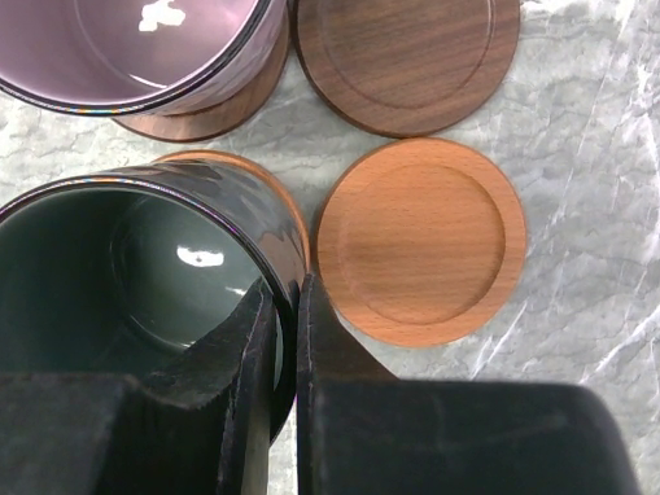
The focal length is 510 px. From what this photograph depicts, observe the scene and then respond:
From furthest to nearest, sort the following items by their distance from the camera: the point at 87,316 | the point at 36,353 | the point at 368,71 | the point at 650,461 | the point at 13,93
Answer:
the point at 650,461
the point at 368,71
the point at 87,316
the point at 36,353
the point at 13,93

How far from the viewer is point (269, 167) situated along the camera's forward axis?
0.213 meters

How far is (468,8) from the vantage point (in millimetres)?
199

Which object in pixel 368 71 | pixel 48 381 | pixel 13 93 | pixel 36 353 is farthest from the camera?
pixel 368 71

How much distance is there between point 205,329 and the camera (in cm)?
19.2

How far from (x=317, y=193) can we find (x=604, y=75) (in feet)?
0.427

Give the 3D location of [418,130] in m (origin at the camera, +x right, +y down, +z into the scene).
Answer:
(0.036, -0.048, 0.206)

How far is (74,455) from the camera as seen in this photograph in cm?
3.1

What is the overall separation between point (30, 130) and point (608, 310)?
264 mm

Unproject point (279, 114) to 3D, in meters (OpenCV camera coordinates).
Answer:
(-0.021, -0.055, 0.208)

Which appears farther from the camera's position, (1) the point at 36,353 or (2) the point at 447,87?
(2) the point at 447,87

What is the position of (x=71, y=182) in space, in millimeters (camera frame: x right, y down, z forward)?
(-60, -15, 116)

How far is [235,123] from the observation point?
0.660 feet

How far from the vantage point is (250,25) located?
114 millimetres

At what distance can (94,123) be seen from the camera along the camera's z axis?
0.204 metres

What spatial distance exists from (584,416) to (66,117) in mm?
220

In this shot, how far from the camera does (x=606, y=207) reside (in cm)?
22.6

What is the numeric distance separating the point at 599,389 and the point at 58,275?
0.771ft

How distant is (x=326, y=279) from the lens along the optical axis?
0.217 metres

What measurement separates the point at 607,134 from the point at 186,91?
7.21 inches

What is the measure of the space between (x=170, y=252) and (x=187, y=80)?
86 mm

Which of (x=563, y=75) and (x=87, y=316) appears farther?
(x=563, y=75)

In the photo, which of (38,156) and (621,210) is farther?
(621,210)
